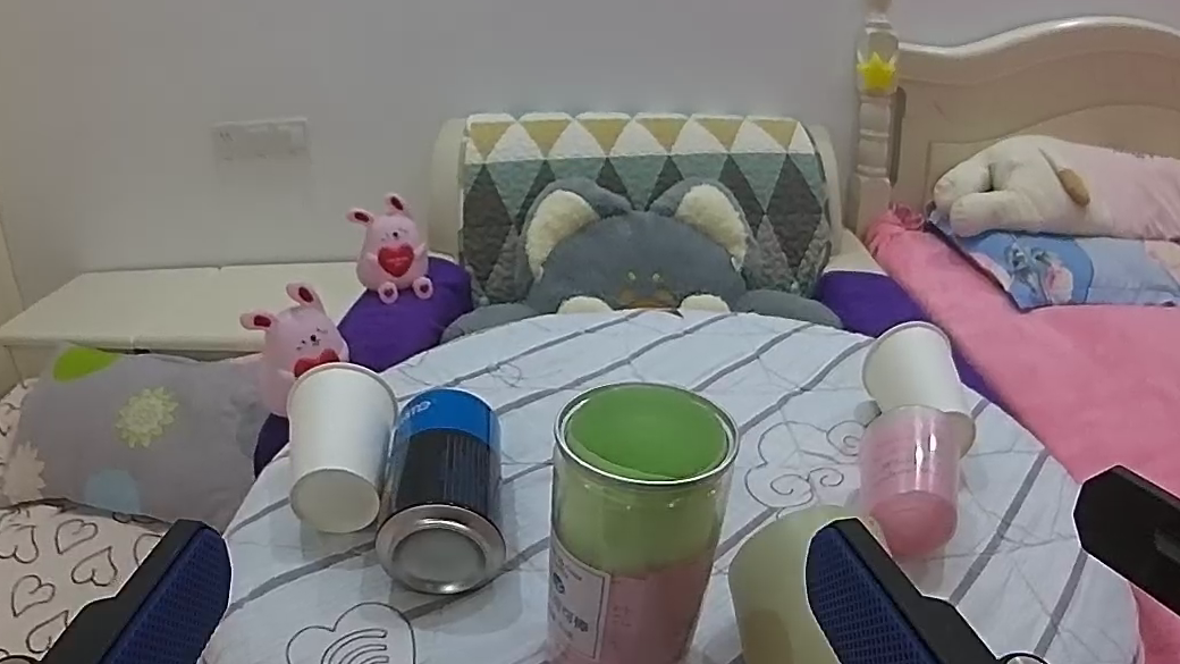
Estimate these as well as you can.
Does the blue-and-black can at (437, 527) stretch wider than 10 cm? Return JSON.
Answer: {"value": false}
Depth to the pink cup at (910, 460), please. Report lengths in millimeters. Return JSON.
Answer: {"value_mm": 329}
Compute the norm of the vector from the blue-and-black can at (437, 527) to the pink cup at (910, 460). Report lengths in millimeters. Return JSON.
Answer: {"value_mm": 251}
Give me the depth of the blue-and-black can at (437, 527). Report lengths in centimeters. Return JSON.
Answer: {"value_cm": 32.3}
